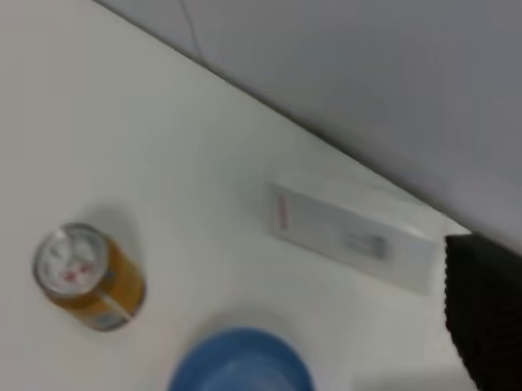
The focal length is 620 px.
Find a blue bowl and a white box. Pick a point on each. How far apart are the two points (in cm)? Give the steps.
Blue bowl: pixel (239, 362), depth ≈ 51.0 cm
White box: pixel (387, 235), depth ≈ 53.3 cm
Offset across the image ≈ 15.8 cm
Depth offset = 53.3 − 51.0 = 2.3 cm
Straight-line distance = √(offset across the image² + depth offset²) = √(15.8² + 2.3²) = 16.0 cm
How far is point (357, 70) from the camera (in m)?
0.517
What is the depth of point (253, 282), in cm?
57.3
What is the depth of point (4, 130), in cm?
70.0
